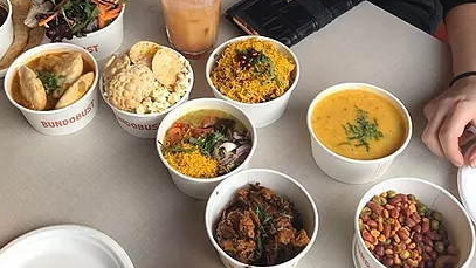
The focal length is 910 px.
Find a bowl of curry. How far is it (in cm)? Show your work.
Location: (261, 222)
Opposite edges: (211, 196), (310, 248)
Span in pixels = √((310 − 211)² + (248 − 196)²) = 112 px
True span ≈ 11.2 cm
Distance from the camera = focal length × true span / span in pixels = 910 × 11.2 / 112 = 91.0 cm
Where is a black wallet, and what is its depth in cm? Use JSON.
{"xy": [299, 2], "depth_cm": 112.1}
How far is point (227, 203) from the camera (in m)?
0.935
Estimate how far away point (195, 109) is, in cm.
99.8
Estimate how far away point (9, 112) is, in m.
1.062
